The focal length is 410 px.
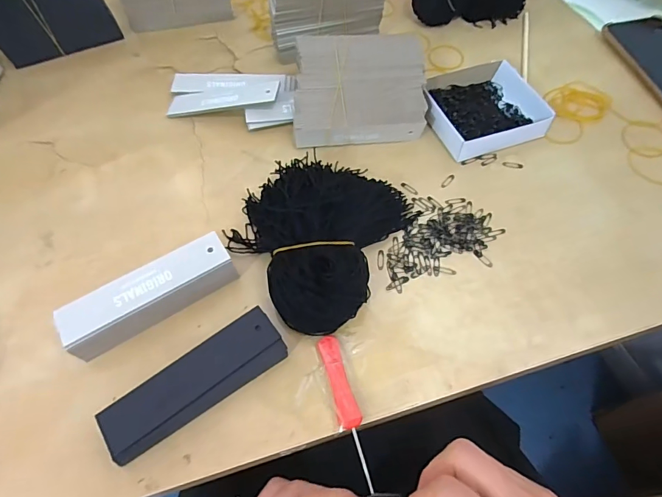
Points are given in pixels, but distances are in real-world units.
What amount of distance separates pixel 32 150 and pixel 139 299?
24.9 cm

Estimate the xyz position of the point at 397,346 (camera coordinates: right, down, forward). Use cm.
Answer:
(5.0, 7.4, 31.0)

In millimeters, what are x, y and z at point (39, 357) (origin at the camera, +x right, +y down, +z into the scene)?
(-218, 81, 306)

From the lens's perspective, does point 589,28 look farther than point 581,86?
Yes

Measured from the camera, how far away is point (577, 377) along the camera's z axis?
1.010 meters

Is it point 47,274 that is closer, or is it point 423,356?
point 423,356

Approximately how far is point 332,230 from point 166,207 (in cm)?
16.8

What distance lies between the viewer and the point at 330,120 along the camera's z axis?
1.297 ft

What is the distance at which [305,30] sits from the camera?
0.467m

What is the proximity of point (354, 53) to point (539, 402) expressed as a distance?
94.0 cm

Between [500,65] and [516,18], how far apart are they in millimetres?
144

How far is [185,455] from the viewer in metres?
0.272

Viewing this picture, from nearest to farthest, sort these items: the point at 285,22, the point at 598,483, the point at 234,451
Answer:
the point at 234,451
the point at 285,22
the point at 598,483

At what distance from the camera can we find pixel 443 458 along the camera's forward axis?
24.4 cm

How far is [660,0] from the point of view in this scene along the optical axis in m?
0.551

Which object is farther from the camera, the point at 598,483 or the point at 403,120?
the point at 598,483

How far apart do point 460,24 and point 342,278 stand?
43.3cm

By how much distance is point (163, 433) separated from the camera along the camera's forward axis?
27.1 cm

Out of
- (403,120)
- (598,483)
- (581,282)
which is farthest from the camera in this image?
(598,483)

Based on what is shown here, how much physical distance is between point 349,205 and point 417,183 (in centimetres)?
9.2

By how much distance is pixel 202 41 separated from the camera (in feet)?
1.693

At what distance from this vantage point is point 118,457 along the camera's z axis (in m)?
0.259

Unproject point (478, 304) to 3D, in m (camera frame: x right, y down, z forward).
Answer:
(0.118, 0.045, 0.329)
